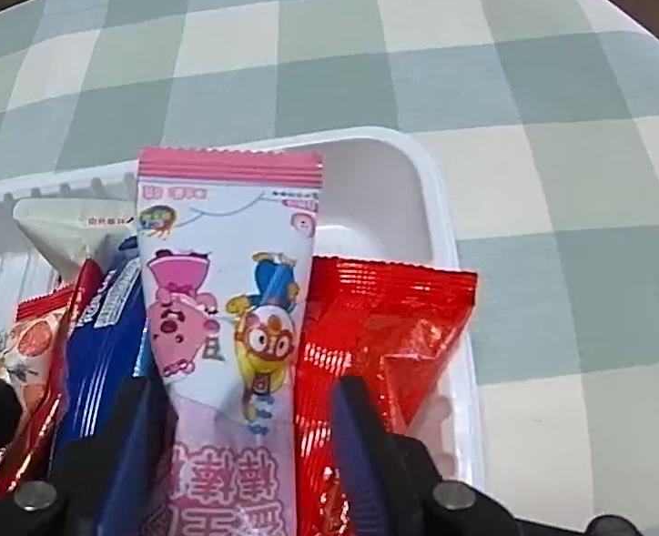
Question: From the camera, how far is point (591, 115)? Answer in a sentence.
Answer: The depth is 21.3 centimetres.

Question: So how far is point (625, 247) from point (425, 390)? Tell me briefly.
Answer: Estimated: 10.3 centimetres.

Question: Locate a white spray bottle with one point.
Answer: There isn't a white spray bottle in this view.

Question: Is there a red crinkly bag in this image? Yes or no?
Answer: yes

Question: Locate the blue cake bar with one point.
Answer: (98, 348)

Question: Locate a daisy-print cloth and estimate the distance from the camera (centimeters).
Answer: I'd need a view that shows the daisy-print cloth, and this one doesn't.

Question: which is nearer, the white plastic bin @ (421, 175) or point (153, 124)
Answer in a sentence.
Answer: The white plastic bin @ (421, 175) is closest.

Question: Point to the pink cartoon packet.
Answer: (230, 348)

